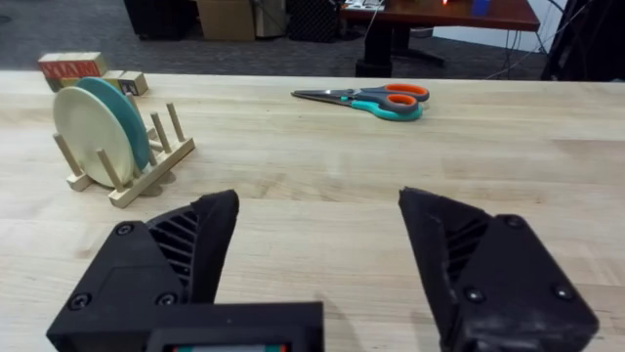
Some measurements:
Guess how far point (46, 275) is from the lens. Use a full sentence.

Point (46, 275) sits 0.332 m from the camera.

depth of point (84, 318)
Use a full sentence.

In this image, the depth of point (84, 318) is roughly 0.104 m.

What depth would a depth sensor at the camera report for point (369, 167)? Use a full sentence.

The camera is separated from point (369, 167) by 0.445 m.

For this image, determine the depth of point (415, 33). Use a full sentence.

Point (415, 33) appears at a camera distance of 3.129 m.

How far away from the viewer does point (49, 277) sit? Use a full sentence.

In this image, the depth of point (49, 277) is roughly 0.330 m.

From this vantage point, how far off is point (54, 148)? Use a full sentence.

From where the picture was taken, point (54, 148) is about 0.487 m away.

